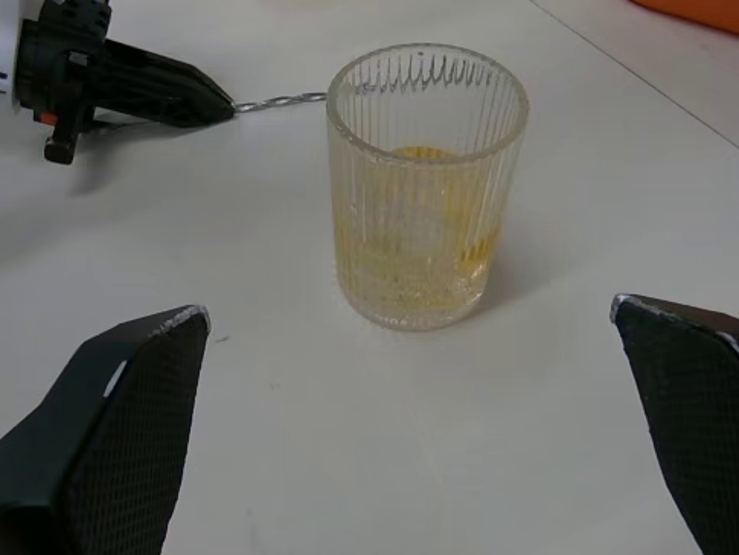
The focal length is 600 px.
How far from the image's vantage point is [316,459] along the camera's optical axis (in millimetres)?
218

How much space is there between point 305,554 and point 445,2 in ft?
1.229

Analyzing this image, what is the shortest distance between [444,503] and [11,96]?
267 mm

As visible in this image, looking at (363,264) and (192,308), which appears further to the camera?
(363,264)

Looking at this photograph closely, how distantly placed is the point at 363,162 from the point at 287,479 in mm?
115

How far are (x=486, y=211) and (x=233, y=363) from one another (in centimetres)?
11.7

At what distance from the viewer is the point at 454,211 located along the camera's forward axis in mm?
201

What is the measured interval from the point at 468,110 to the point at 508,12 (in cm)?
23.0

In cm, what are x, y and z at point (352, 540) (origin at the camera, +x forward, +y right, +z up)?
(20.1, -0.6, -8.9)

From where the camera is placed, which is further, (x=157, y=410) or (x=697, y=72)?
(x=697, y=72)

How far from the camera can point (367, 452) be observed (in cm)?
22.0

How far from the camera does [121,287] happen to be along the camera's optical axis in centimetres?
26.3

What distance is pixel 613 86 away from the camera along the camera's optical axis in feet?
1.196

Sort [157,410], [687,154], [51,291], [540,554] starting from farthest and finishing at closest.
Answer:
[687,154] > [51,291] > [540,554] > [157,410]

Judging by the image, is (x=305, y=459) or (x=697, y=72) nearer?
(x=305, y=459)

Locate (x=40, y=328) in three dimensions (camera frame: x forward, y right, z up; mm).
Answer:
(249, -140, -22)

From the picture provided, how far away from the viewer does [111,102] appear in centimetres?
30.2

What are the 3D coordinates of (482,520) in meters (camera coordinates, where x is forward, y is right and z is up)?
(0.205, 0.038, -0.083)

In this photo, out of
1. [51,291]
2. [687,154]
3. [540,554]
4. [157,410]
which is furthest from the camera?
[687,154]

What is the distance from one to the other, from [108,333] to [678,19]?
1.499 feet

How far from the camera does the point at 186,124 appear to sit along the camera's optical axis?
0.329 meters

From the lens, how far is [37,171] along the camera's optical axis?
1.009 feet

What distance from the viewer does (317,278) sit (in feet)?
0.886
